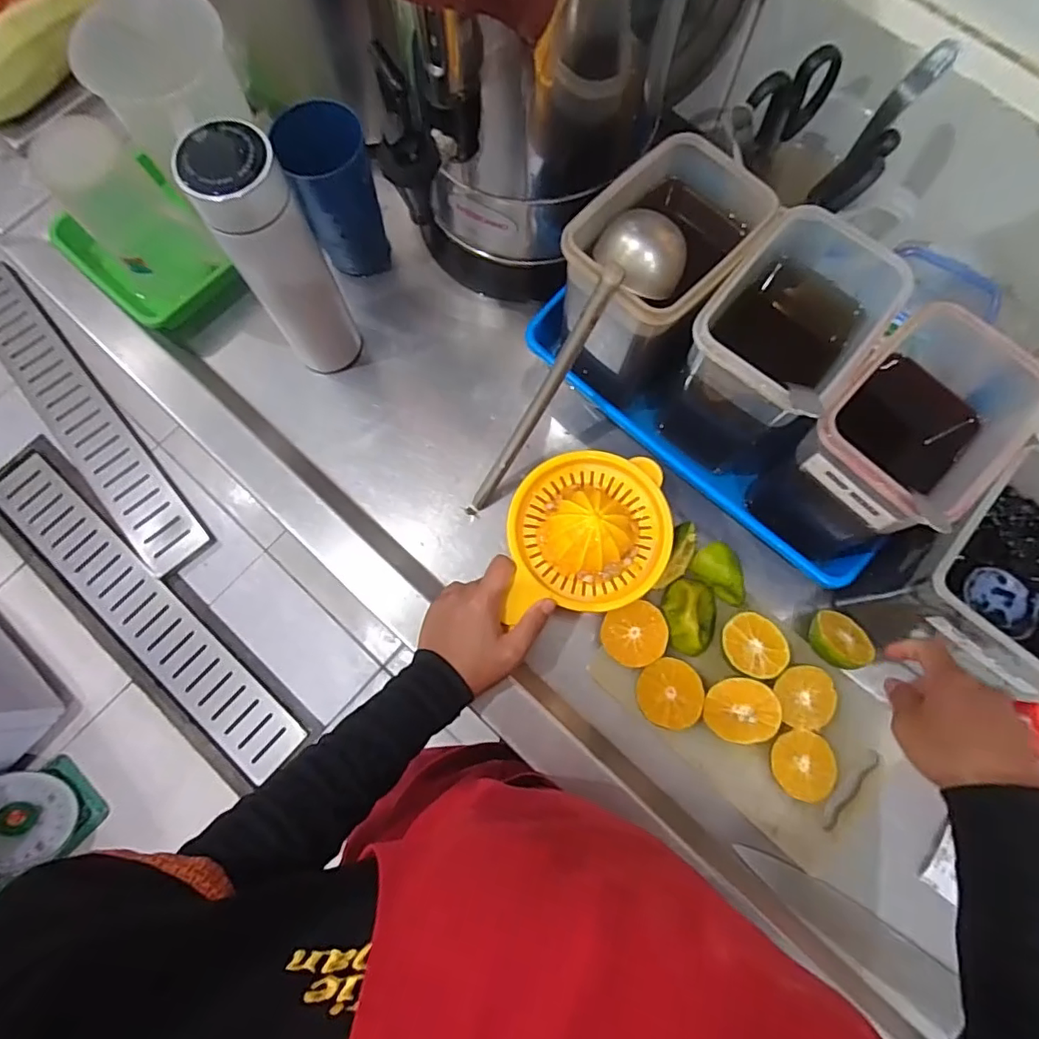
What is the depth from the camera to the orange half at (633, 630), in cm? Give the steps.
Edges: (638, 600), (638, 669)
Real size across the view: about 5.9 cm
Apparent size = 669 - 600 = 69 px
Focal length: about 570 px
Distance = focal length * real size / apparent size = 570 * 5.9 / 69 = 48.7 cm
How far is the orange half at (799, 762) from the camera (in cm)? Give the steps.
Edges: (803, 730), (804, 803)
Real size across the view: about 5.9 cm
Apparent size = sqrt((804 - 803)^2 + (803 - 730)^2) = 73 px
Distance = focal length * real size / apparent size = 570 * 5.9 / 73 = 46.1 cm
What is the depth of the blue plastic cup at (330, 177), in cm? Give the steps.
Edges: (306, 100), (365, 277)
Real size across the view: about 17.1 cm
Apparent size = sqrt((365 - 306)^2 + (277 - 100)^2) = 187 px
Distance = focal length * real size / apparent size = 570 * 17.1 / 187 = 52.1 cm
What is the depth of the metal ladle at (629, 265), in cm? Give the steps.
Edges: (623, 212), (477, 513)
Real size across the view: about 26.8 cm
Apparent size = sqrt((623 - 477)^2 + (513 - 212)^2) = 335 px
Distance = focal length * real size / apparent size = 570 * 26.8 / 335 = 45.6 cm
